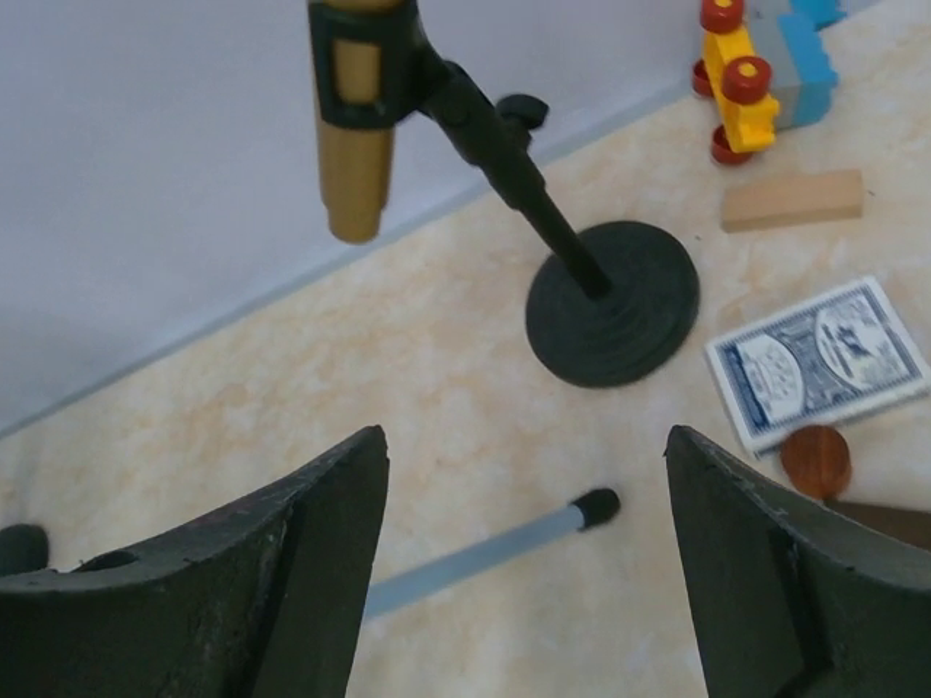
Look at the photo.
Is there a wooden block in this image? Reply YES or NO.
YES

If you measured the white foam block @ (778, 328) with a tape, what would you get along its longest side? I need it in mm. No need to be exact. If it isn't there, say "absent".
absent

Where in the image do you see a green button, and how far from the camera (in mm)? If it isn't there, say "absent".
absent

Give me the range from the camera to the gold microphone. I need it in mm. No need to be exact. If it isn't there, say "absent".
Along the camera's viewing axis, the gold microphone is 263 mm out.

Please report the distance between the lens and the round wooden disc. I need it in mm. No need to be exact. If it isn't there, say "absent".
In this image, the depth of the round wooden disc is roughly 280 mm.

